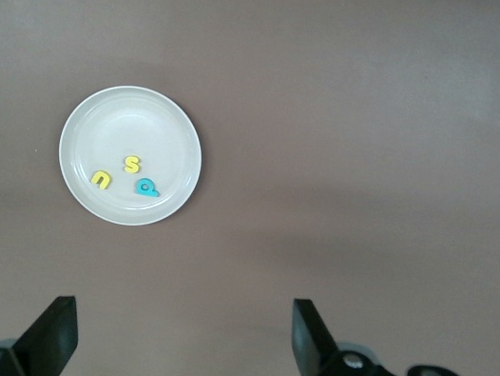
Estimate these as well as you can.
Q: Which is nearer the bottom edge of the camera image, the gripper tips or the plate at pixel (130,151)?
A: the gripper tips
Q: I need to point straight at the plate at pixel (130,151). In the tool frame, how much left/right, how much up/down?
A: left: 104mm, up: 47mm
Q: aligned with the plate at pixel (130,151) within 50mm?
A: nope
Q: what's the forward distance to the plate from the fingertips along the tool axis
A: 378mm
